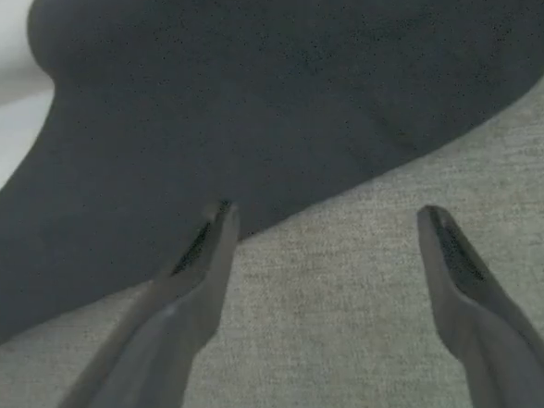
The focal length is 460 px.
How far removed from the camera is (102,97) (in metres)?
0.166

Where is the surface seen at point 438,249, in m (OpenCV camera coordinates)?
(0.034, 0.009, 0.092)

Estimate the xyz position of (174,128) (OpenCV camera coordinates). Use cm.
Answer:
(-3.3, -2.6, 15.8)

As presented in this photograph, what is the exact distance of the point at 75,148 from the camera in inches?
6.74

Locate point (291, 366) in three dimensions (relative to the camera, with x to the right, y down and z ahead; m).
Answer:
(0.006, 0.047, 0.134)

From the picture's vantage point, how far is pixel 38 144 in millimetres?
177

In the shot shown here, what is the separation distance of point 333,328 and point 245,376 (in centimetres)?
3.1

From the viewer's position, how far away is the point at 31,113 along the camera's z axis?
0.582 feet

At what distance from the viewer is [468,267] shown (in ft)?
0.284

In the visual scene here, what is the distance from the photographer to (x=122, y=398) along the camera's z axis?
2.70 inches

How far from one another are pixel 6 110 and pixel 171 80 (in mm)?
72

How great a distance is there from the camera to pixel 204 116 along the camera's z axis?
154mm

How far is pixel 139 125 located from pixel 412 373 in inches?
4.64

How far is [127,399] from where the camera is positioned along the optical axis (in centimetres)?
6.9

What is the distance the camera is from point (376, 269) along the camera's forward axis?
125mm
